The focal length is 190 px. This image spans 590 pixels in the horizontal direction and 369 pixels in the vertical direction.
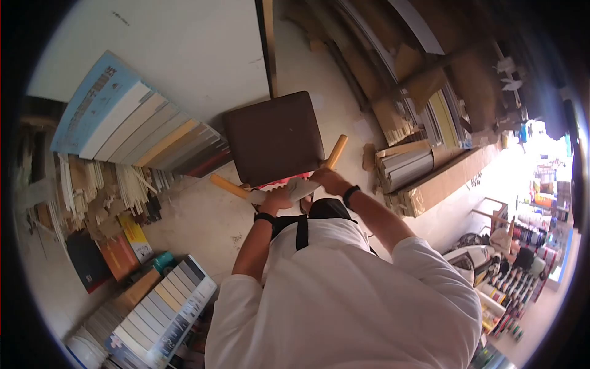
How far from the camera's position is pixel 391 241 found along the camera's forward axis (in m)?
0.390

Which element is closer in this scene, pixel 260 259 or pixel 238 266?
pixel 238 266

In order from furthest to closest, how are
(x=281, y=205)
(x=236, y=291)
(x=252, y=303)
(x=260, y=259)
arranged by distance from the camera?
(x=281, y=205) → (x=260, y=259) → (x=236, y=291) → (x=252, y=303)

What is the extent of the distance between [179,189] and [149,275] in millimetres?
733

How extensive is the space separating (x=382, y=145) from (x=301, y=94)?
786 mm

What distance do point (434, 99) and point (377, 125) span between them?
2.116 feet

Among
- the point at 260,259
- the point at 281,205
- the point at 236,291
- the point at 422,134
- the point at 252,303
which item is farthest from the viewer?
the point at 422,134

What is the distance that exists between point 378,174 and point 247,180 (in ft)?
3.096

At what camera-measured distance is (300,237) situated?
496mm

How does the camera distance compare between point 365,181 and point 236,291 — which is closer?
point 236,291

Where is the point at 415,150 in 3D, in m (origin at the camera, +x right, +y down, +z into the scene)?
(0.912, -0.282, 1.240)

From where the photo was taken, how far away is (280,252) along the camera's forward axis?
1.651ft

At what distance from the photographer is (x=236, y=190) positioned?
26.34 inches

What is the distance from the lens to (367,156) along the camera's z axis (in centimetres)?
137.6

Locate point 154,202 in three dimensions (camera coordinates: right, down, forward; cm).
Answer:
(-120.4, 13.1, 124.7)

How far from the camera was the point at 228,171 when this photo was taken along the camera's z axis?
4.291 feet

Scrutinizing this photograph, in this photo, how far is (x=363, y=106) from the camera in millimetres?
1293

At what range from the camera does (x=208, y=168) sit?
116.1 cm

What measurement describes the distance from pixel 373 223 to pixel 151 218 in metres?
1.694

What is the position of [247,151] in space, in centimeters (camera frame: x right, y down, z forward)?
(-26.2, -17.8, 93.7)

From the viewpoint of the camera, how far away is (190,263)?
1.311 meters

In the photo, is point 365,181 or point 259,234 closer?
point 259,234

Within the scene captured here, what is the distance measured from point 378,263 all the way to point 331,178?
1.176 feet
